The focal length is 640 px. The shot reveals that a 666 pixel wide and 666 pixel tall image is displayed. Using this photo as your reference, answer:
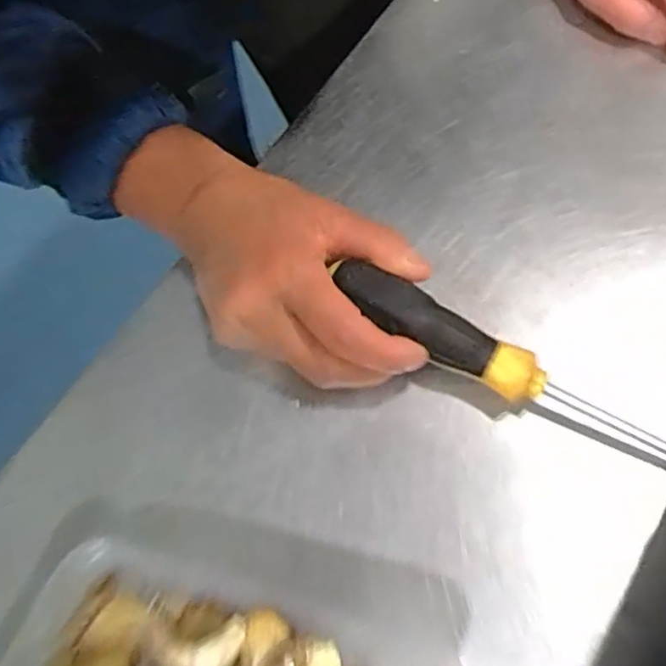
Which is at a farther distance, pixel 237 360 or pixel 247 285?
pixel 237 360

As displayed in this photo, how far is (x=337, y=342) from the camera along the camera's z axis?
0.902 feet

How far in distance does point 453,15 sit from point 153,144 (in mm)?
227

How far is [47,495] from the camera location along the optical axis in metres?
0.38

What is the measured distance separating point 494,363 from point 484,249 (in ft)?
0.26

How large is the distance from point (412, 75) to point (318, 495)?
263 mm

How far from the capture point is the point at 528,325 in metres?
0.32

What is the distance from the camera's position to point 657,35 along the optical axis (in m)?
0.36

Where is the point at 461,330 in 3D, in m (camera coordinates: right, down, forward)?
(0.060, -0.002, 0.293)

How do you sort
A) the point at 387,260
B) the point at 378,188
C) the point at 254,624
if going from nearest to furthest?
the point at 254,624 → the point at 387,260 → the point at 378,188

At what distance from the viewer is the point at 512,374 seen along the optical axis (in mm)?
281

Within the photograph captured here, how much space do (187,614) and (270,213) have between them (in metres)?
0.17

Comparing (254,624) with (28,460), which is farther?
(28,460)

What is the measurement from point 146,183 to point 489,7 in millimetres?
261

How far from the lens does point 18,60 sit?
0.32 meters

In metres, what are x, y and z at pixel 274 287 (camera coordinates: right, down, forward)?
(-0.025, -0.021, 0.287)

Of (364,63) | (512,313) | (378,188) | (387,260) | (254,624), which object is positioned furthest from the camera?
(364,63)

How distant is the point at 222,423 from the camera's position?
330 mm

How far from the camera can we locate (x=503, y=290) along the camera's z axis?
326 mm

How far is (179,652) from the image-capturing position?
0.23 m

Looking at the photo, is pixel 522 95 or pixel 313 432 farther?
pixel 522 95

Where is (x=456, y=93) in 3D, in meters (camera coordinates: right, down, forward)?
(0.078, -0.152, 0.387)

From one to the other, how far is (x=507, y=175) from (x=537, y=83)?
84 millimetres
